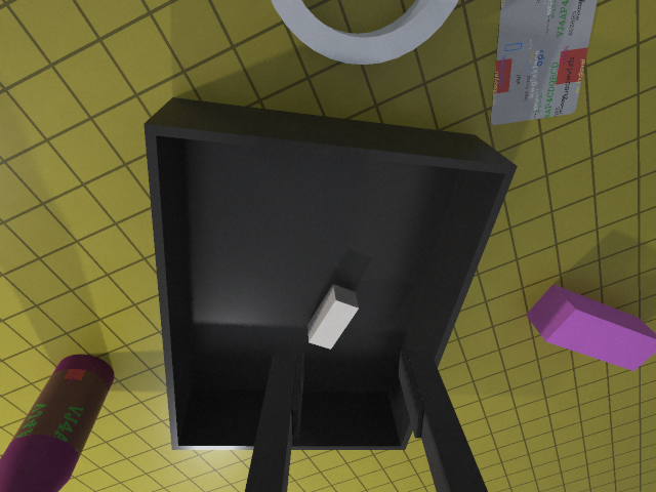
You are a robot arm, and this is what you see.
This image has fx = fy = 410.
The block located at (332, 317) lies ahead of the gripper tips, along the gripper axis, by 12.5 cm.
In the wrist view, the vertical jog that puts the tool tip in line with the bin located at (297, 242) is 0.5 cm up.
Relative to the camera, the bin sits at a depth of 28.7 cm.
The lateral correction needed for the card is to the right.
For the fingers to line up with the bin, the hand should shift 3.0 cm to the left.
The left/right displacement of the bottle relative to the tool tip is 19.1 cm to the left.
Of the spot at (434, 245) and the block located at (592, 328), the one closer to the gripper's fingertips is the spot at (434, 245).
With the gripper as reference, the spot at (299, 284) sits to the left.
